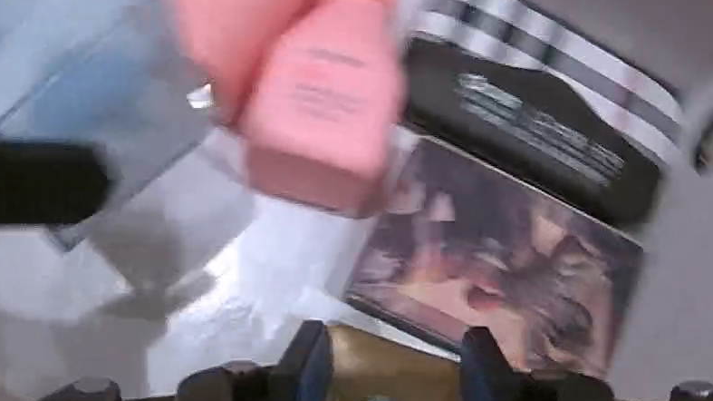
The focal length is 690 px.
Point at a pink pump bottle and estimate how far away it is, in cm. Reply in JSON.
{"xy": [328, 100], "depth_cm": 19.3}
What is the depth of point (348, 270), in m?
0.226
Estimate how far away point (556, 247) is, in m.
0.219
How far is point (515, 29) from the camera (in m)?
0.235
